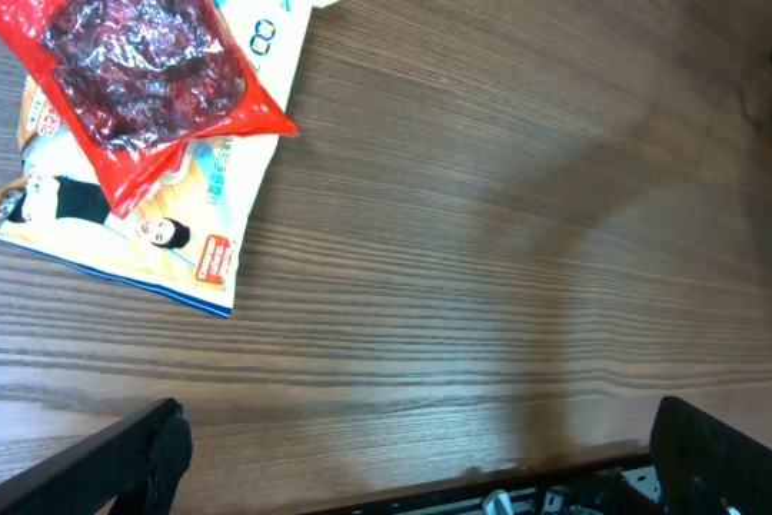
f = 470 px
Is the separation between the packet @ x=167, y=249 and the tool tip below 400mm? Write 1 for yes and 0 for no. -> 1
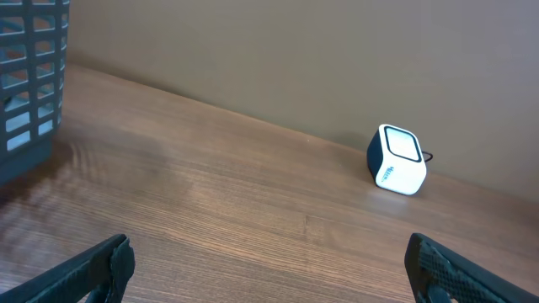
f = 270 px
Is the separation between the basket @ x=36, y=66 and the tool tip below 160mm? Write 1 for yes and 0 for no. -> 0
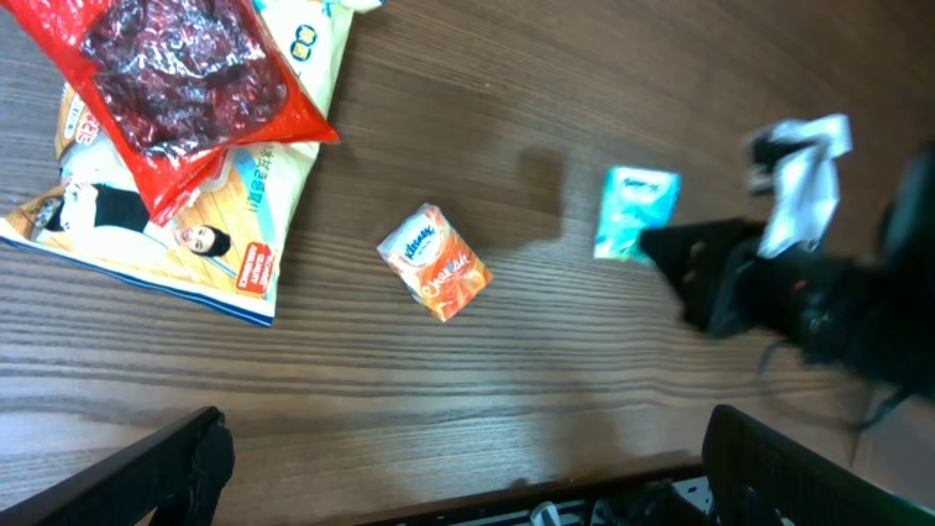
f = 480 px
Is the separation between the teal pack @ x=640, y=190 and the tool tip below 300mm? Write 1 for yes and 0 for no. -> 0
